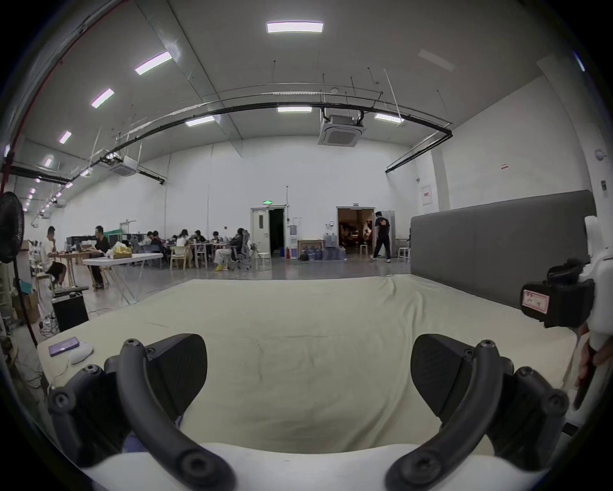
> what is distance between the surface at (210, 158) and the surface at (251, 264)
Approximately 5.33 metres.
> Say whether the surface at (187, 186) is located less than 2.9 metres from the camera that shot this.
no
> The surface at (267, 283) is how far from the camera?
The camera is 1.36 metres from the surface at (267, 283).
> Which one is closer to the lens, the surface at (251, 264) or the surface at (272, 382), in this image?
The surface at (272, 382) is in front.
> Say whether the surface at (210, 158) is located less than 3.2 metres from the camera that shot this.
no
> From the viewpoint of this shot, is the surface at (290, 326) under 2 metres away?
yes
